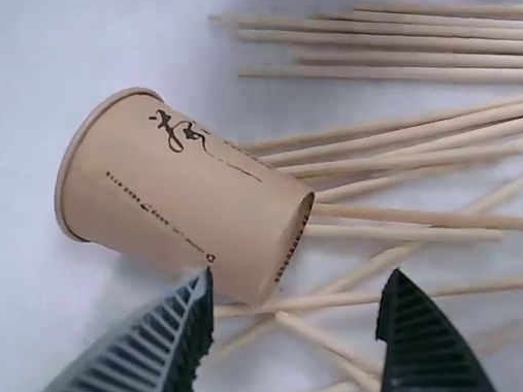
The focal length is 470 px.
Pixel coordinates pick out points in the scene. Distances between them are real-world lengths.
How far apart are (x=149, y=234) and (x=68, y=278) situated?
9.2cm

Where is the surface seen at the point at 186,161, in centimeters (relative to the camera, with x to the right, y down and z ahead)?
(-2.4, -1.1, 15.1)

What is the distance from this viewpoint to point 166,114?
0.532ft

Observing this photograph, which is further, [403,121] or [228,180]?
[403,121]

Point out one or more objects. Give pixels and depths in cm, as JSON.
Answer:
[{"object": "wooden chopsticks", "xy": [405, 41], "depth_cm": 21.3}]

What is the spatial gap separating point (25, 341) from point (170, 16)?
181 mm

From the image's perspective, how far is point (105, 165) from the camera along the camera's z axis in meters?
0.152

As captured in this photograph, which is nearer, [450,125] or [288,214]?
[288,214]

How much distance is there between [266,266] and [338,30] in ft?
0.429

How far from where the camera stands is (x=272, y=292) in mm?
193

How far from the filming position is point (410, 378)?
0.093 meters

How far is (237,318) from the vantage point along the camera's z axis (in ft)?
0.620

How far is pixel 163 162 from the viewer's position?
151mm

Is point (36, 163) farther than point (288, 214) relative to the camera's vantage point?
Yes

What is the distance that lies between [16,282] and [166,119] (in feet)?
0.422

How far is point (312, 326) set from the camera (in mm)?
182

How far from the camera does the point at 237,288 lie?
150mm

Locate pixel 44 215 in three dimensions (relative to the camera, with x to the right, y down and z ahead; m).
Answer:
(-0.110, 0.010, 0.233)
